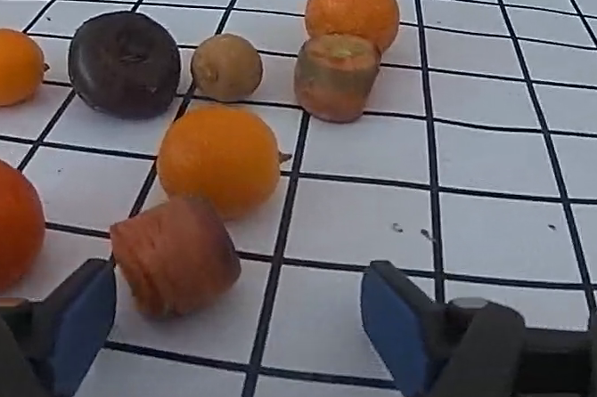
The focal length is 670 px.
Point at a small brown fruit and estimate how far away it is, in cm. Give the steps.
Position in the image: (228, 69)
Edges: (191, 68), (262, 68)
Size in pixels = 262 - 191 = 71 px
Actual size ≈ 2.7 cm
Distance from the camera = focal length · actual size / size in pixels = 670 · 2.7 / 71 = 25.5 cm
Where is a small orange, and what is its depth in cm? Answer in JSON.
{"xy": [352, 1], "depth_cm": 26.3}
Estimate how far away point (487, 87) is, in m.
0.268
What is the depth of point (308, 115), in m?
0.252
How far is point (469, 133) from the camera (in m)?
0.242
